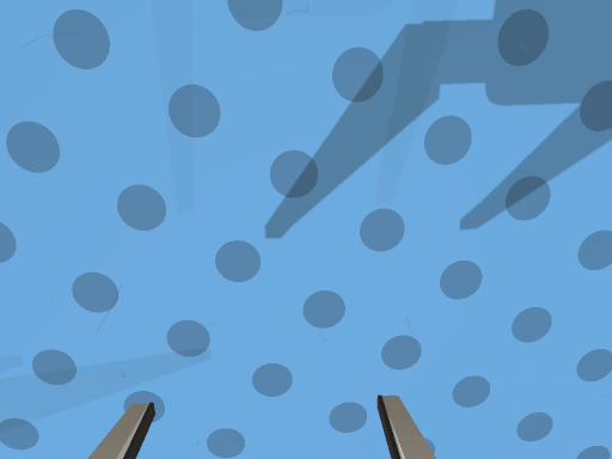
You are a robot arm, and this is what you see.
**Question:** Depth reading at the spot at pixel x=604, y=409? Use mm. Just the number.
**Answer:** 193

**Question:** Depth reading at the spot at pixel x=16, y=111? Use mm. Just the number.
**Answer:** 137

**Question:** Depth reading at the spot at pixel x=482, y=289? Use mm. Just the number.
**Answer:** 169

